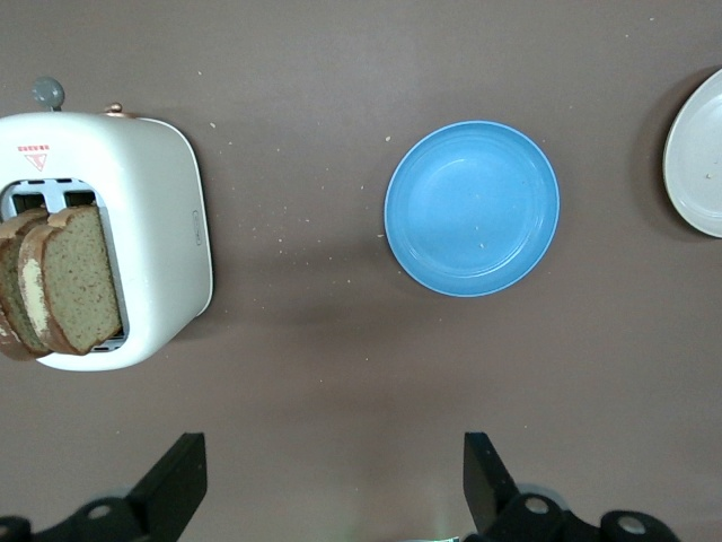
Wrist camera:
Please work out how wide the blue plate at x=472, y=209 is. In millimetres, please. Looks like 198 millimetres.
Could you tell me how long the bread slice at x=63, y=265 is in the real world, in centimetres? It's about 10.7 centimetres long.
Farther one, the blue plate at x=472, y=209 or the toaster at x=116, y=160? Probably the blue plate.
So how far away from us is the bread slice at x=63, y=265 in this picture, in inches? 12.4 inches or so.
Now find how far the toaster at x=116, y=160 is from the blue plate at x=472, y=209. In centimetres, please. The distance is about 36.3 centimetres.
